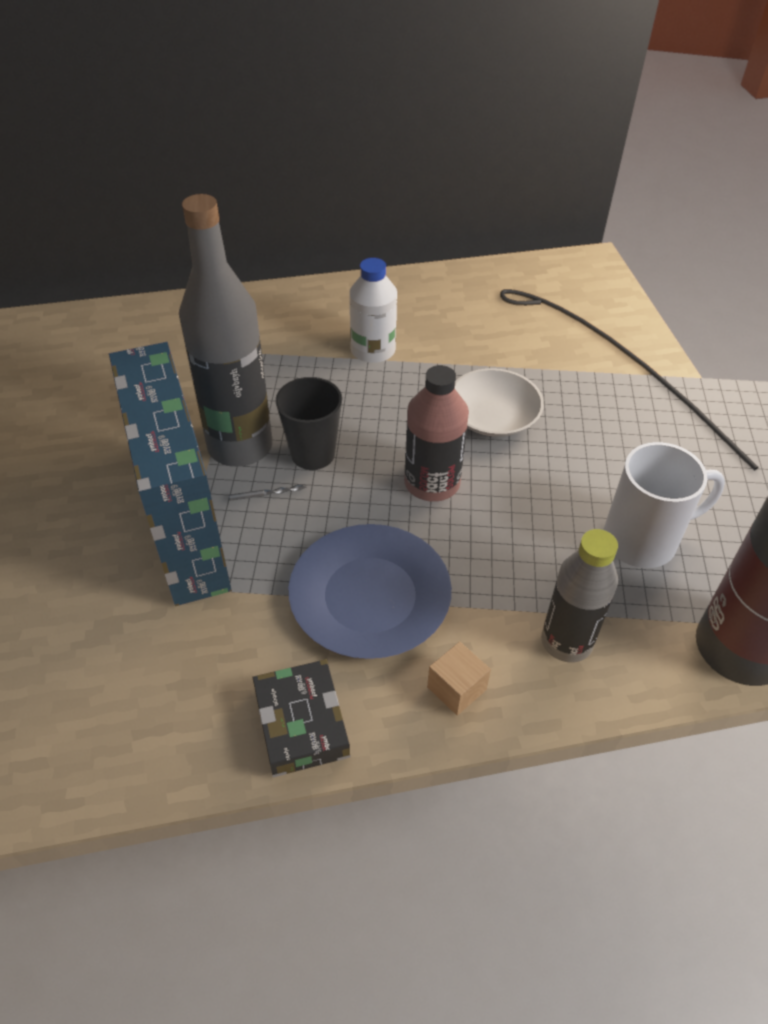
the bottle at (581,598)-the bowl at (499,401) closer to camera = bottle
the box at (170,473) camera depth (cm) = 71.8
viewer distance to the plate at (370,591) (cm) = 84.8
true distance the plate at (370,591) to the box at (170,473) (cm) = 23.9
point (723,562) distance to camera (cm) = 88.1
